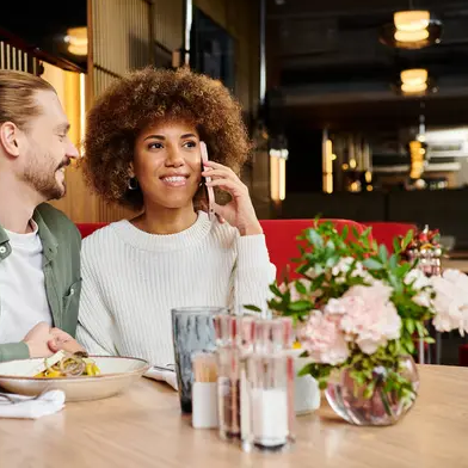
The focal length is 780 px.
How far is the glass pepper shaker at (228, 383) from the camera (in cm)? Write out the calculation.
Edges: (226, 313), (230, 439)
True span: about 16.1 cm
Span in the image = sqrt((230 - 226)^2 + (439 - 313)^2) = 126 px
Distance from the camera = focal length * true span / span in the image = 780 * 16.1 / 126 = 99.7 cm
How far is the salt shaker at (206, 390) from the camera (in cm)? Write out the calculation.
Edges: (205, 352), (204, 429)
True span: about 10.5 cm
Span in the image = sqrt((205 - 204)^2 + (429 - 352)^2) = 77 px
Distance from the camera = focal length * true span / span in the image = 780 * 10.5 / 77 = 106.4 cm
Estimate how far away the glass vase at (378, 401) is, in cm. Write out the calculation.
Edges: (325, 397), (418, 379)
True span: about 13.0 cm
Span in the image = sqrt((418 - 325)^2 + (397 - 379)^2) = 95 px
Distance from the camera = focal length * true span / span in the image = 780 * 13.0 / 95 = 106.7 cm
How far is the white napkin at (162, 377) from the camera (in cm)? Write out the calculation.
Edges: (144, 373), (178, 388)
True span: about 6.7 cm
Span in the image = sqrt((178 - 144)^2 + (388 - 373)^2) = 37 px
Distance from the camera = focal length * true span / span in the image = 780 * 6.7 / 37 = 141.2 cm
